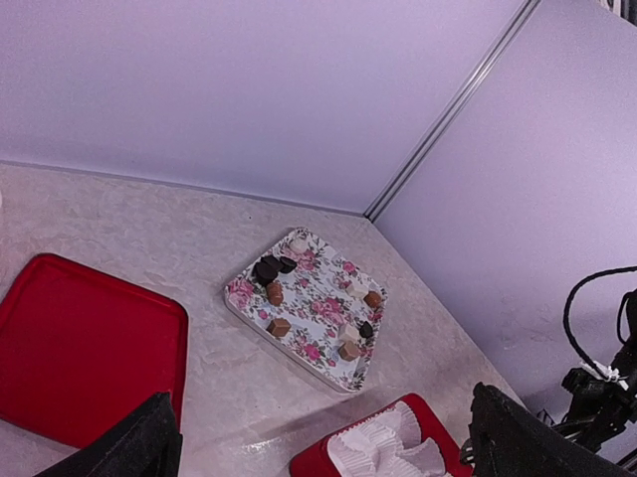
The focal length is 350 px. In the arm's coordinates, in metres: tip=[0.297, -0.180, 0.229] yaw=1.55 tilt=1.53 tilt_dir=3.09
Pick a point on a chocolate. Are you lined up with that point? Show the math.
Chocolate: pixel (289, 263)
Where the gripper would land if it went straight down: below the picture
Gap right in the picture ≈ 0.068 m
Gap up in the picture ≈ 0.392 m
Picture right, in the arm's axes = (cos(yaw), sin(yaw)) = (cos(1.55), sin(1.55)) = (0.021, 1.000)
Picture up, in the arm's axes = (-sin(yaw), cos(yaw)) = (-1.000, 0.021)
Move = gap right × picture right + gap up × picture up = 0.068 × (0.021, 1.000) + 0.392 × (-1.000, 0.021) = (-0.391, 0.076) m
Target = tip + move = (0.297, -0.180) + (-0.391, 0.076) = (-0.094, -0.104) m
Distance to move = √((-0.391)² + 0.076²) = 0.398 m
Lined up (within 0.02 m)? 0.398 ≥ 0.02, so no
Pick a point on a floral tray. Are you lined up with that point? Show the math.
Floral tray: pixel (317, 305)
Where the gripper would land if it went straight down: below the picture
Gap right in the picture ≈ 0.129 m
Gap up in the picture ≈ 0.352 m
Picture right, in the arm's axes = (cos(yaw), sin(yaw)) = (cos(1.55), sin(1.55)) = (0.021, 1.000)
Picture up, in the arm's axes = (-sin(yaw), cos(yaw)) = (-1.000, 0.021)
Move = gap right × picture right + gap up × picture up = 0.129 × (0.021, 1.000) + 0.352 × (-1.000, 0.021) = (-0.349, 0.136) m
Target = tip + move = (0.297, -0.180) + (-0.349, 0.136) = (-0.052, -0.044) m
Distance to move = √((-0.349)² + 0.136²) = 0.375 m
Lined up (within 0.02 m)? 0.375 ≥ 0.02, so no
